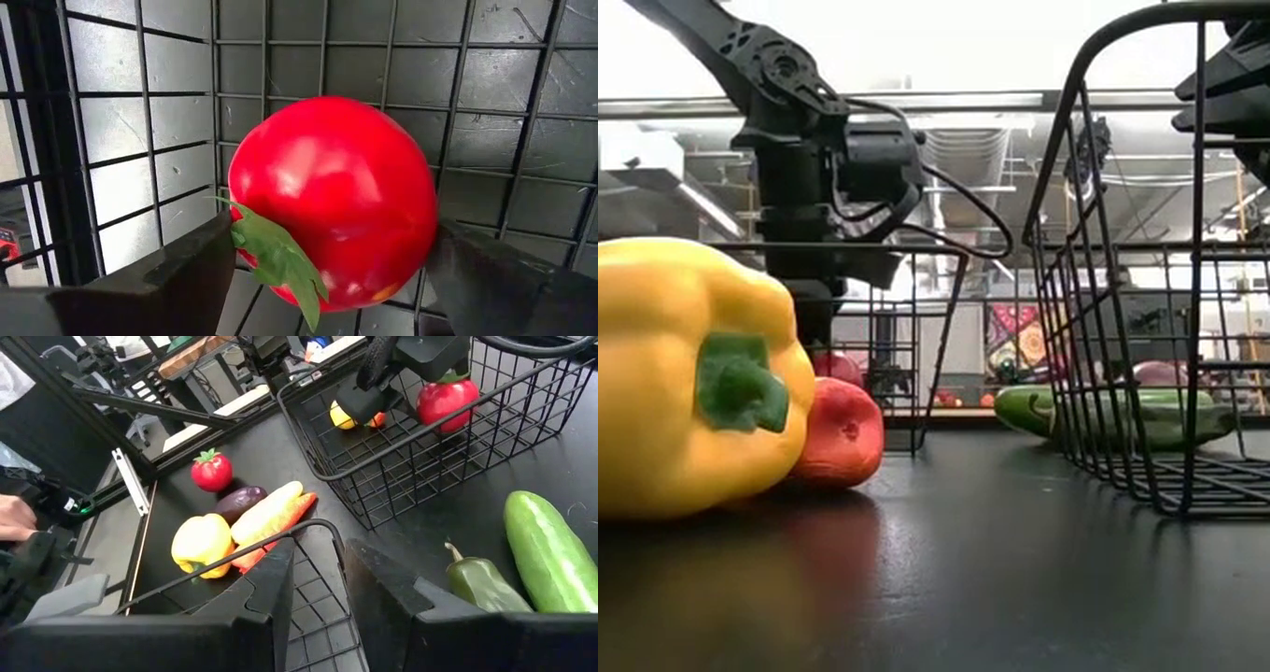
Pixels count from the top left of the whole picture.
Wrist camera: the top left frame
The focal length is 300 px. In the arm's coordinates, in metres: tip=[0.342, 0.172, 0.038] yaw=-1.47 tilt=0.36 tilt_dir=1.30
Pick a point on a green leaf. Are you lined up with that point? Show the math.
Green leaf: at (276, 250)
Going straight down, the gripper lands at: (329, 223)
Gap right in the picture: about -0.005 m
Gap up in the picture: about 0.006 m, after correcting for the viewing angle (in raw pixels, the point is below the landing spot)
Picture right, in the arm's axes = (cos(yaw), sin(yaw)) = (cos(-1.47), sin(-1.47)) = (0.101, -0.995)
Picture up, in the arm's axes = (-sin(yaw), cos(yaw)) = (0.995, 0.101)
Move = gap right * picture right + gap up * picture up = -0.005 * (0.101, -0.995) + 0.006 * (0.995, 0.101) = (0.005, 0.006) m
Goal = tip + move = (0.342, 0.172) + (0.005, 0.006) = (0.347, 0.178) m
Length of the move = sqrt(0.005^2 + 0.006^2) = 0.008 m
Lined up (within 0.02 m)? 0.008 < 0.02, so yes
